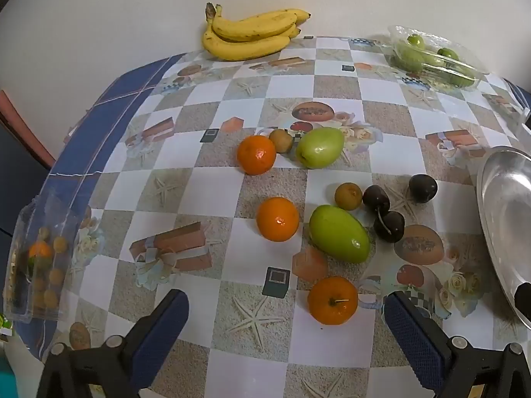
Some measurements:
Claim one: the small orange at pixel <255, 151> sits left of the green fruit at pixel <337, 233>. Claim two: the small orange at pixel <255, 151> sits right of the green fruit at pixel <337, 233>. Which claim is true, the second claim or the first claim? the first claim
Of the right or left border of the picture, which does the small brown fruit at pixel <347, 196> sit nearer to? right
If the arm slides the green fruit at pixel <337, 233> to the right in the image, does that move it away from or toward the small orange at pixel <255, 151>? away from
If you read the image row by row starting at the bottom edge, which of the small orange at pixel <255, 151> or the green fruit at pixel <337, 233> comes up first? the green fruit
